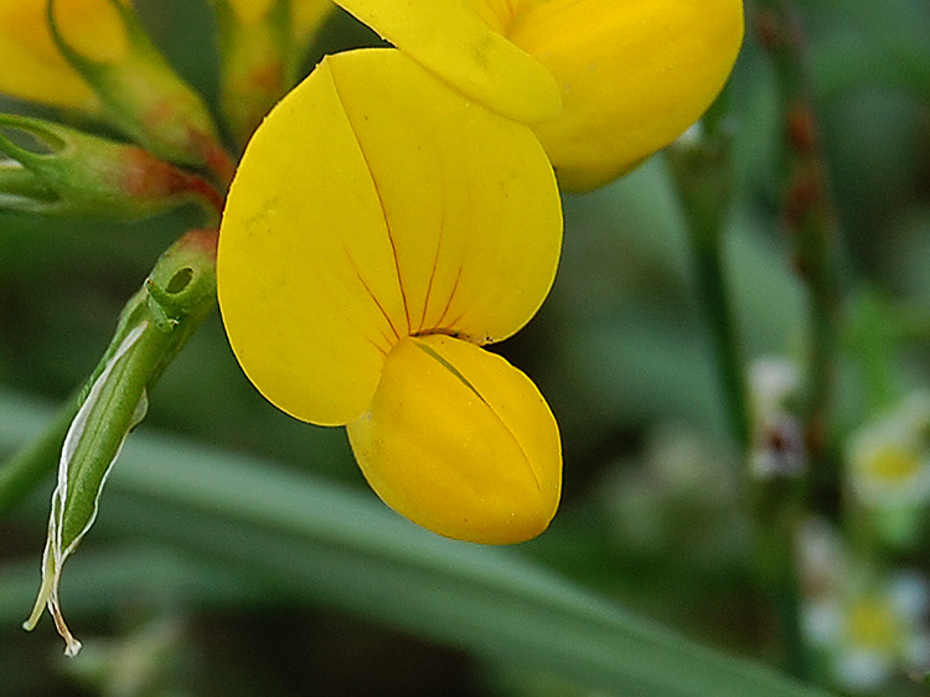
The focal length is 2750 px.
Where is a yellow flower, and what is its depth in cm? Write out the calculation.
Position in the image: (401, 289)
Opposite edges: (327, 60), (484, 542)
Span in the image = √((484 - 327)² + (542 - 60)²) = 507 px
True span ≈ 1.5 cm
Distance = focal length × true span / span in the image = 2750 × 1.5 / 507 = 8.1 cm
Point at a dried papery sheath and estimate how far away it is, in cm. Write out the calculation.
Position in the image: (123, 402)
Opposite edges: (25, 624), (196, 231)
Span in the image = √((196 - 25)² + (624 - 231)²) = 429 px
True span ≈ 1.2 cm
Distance = focal length × true span / span in the image = 2750 × 1.2 / 429 = 7.7 cm
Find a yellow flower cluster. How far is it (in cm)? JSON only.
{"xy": [366, 139], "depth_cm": 8.0}
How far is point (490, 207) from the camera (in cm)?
8.2
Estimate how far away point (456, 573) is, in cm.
10.3
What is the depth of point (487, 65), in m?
0.080
